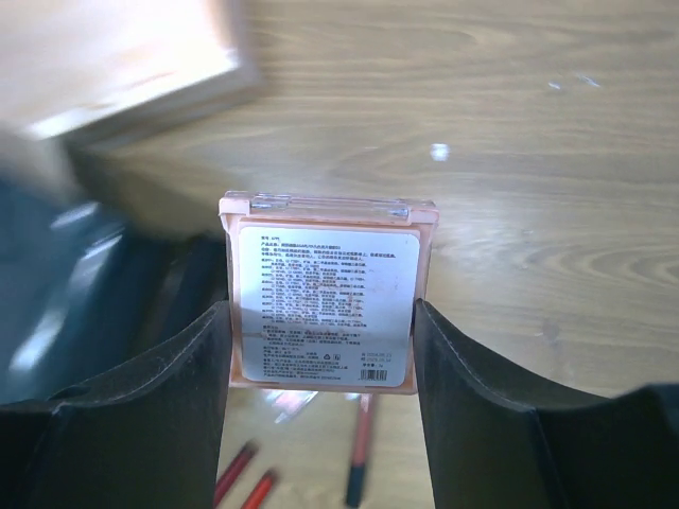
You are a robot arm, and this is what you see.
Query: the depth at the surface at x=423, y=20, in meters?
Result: About 0.324 meters.
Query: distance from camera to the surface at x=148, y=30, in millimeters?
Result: About 363 millimeters.
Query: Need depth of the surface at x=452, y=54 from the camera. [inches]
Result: About 12.6 inches.
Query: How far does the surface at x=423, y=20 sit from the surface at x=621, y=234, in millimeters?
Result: About 220 millimeters.
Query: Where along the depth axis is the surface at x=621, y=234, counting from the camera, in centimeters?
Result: About 29.9 centimeters.
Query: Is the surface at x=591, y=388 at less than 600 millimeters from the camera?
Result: Yes.
